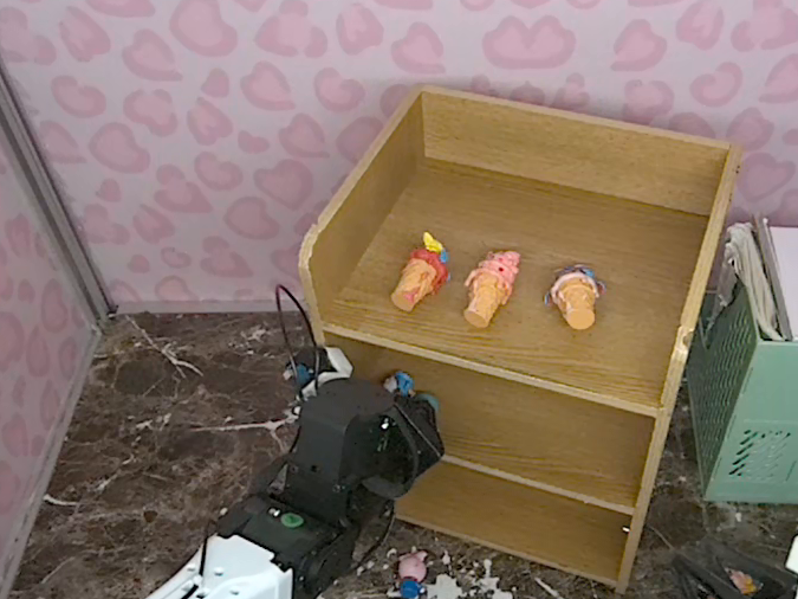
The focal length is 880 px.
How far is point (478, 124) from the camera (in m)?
0.87
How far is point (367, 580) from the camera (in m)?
0.98
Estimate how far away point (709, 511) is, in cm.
102.5
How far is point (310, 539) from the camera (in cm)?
61.1
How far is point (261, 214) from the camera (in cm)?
116.2
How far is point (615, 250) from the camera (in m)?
0.83
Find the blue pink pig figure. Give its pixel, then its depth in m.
(413, 566), 0.953 m
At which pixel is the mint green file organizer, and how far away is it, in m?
(779, 420), 0.909 m
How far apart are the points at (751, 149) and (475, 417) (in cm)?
50.6
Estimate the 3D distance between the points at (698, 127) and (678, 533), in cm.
48.7
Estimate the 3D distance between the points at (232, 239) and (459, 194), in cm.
43.0
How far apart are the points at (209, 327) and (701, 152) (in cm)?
72.4
